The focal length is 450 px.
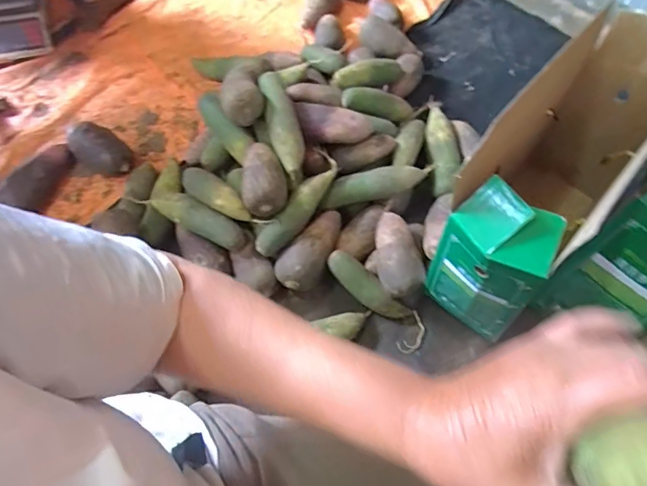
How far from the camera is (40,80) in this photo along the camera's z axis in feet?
3.409

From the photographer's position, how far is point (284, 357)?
0.909 feet

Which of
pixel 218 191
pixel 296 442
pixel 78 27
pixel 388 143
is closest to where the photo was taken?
pixel 296 442

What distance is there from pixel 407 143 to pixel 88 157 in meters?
0.634

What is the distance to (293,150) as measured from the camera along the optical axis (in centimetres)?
78.8

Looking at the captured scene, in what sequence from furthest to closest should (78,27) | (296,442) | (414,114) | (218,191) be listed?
(78,27) → (414,114) → (218,191) → (296,442)

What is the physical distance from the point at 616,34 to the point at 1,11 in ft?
3.945

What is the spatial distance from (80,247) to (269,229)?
1.741ft

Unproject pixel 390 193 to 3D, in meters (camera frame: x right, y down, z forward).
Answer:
(0.125, -0.091, 0.833)

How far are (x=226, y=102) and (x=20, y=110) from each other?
557 mm

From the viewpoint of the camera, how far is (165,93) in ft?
3.474

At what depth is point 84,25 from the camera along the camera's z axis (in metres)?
1.106

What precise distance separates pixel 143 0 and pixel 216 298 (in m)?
1.147

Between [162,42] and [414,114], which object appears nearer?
[414,114]

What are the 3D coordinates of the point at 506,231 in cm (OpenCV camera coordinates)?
(20.6, -1.3, 50.6)

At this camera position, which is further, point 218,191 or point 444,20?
point 444,20

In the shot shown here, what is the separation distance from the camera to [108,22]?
111.3 cm

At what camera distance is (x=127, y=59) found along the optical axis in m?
1.069

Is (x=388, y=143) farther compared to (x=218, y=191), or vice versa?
(x=388, y=143)

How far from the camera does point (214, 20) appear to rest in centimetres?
117.5

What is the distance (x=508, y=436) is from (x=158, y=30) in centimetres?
120.8

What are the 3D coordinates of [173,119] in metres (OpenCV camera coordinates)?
(-0.337, -0.276, 1.008)

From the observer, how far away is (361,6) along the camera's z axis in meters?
1.154
